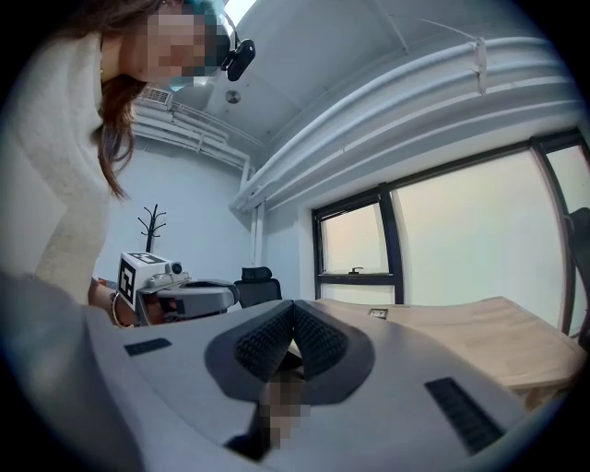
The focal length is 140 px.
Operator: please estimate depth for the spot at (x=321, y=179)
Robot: ~58.9 inches
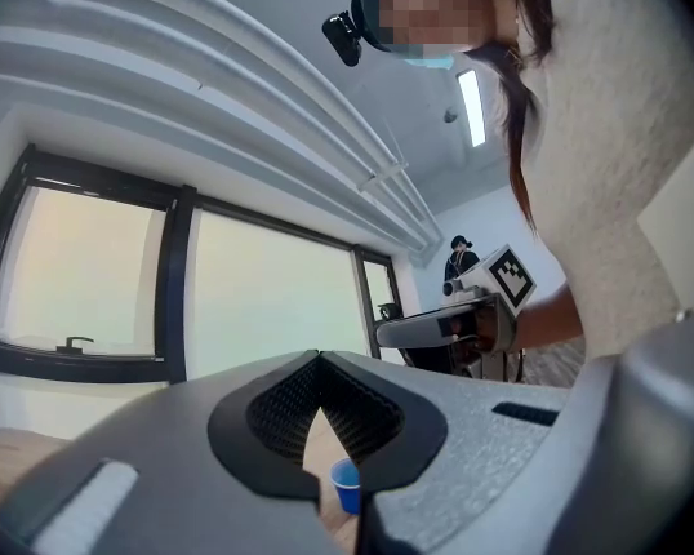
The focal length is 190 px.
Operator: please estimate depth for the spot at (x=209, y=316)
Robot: ~33.9 inches
